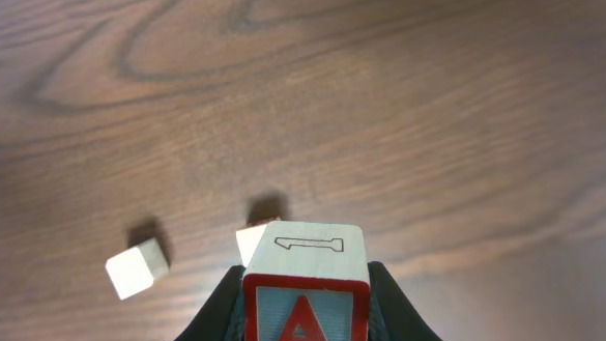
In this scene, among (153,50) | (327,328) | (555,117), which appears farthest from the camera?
(153,50)

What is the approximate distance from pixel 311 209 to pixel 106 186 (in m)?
0.179

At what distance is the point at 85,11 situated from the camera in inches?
11.13

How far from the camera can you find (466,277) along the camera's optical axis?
0.263 m

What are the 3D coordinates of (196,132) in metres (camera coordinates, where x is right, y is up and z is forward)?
(-0.089, 0.032, 0.278)

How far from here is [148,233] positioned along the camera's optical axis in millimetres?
286

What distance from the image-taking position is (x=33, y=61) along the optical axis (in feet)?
0.948

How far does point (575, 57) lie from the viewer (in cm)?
24.9

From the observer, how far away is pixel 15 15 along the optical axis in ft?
0.948

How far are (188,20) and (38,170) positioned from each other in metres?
0.188

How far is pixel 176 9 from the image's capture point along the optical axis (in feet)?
0.903

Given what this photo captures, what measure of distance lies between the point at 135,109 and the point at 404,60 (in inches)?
8.85

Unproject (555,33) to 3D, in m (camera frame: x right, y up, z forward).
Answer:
(0.188, 0.102, 0.249)

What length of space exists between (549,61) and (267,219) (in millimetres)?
247

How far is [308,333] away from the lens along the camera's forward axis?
3.04 inches

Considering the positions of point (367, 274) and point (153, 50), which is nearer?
point (367, 274)

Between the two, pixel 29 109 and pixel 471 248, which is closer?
pixel 471 248

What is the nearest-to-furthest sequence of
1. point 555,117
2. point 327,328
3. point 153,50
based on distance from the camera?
1. point 327,328
2. point 555,117
3. point 153,50

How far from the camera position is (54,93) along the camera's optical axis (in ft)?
0.947

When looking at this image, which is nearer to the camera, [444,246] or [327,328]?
[327,328]

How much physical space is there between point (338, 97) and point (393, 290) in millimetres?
210

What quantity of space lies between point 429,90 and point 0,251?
0.398m

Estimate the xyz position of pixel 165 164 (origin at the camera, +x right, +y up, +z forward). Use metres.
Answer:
(-0.116, 0.005, 0.282)
